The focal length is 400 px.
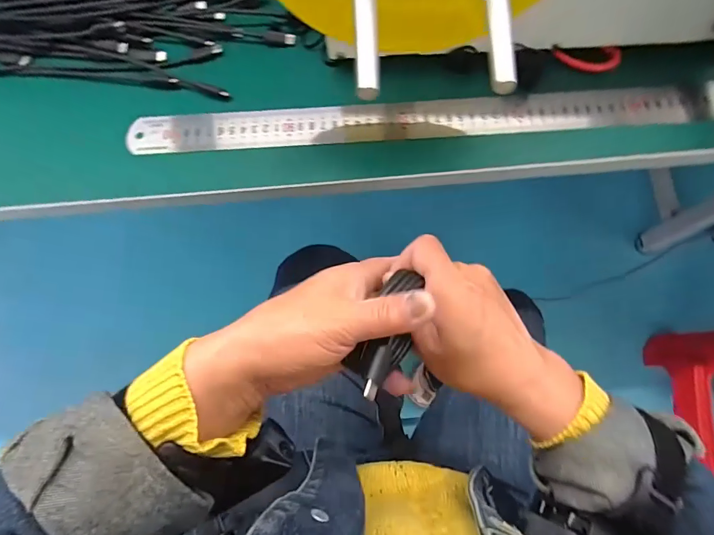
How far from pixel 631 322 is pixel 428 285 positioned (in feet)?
4.061

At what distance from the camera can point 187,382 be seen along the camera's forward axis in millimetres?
202

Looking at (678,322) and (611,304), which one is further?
(611,304)

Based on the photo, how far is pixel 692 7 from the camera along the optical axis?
0.340 m

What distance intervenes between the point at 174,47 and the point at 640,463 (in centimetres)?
47.6

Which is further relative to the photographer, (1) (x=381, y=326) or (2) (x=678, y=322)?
(2) (x=678, y=322)

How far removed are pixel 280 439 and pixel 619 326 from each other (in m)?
1.289

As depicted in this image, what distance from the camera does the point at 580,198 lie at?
126.6 cm

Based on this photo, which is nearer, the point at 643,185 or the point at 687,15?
the point at 687,15

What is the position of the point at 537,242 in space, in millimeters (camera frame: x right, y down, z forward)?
(665, -93, 1461)

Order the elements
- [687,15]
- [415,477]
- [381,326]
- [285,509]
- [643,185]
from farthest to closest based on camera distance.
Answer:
[643,185] > [687,15] > [415,477] > [381,326] > [285,509]

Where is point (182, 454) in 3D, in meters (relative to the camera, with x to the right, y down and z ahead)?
(-0.089, 0.096, 0.209)

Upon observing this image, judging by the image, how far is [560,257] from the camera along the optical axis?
1387 millimetres

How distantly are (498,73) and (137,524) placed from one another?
0.857 feet

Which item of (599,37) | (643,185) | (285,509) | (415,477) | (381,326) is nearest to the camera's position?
(285,509)

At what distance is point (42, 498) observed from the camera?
0.188 metres

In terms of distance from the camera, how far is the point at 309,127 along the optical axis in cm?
35.2

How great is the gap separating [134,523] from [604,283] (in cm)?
137.7

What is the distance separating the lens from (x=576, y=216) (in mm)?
1297

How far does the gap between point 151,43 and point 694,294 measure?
1.293 m

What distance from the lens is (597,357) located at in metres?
1.288

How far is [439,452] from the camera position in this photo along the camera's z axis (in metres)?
0.443

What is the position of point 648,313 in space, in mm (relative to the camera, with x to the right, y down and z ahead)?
(835, 132, 1133)
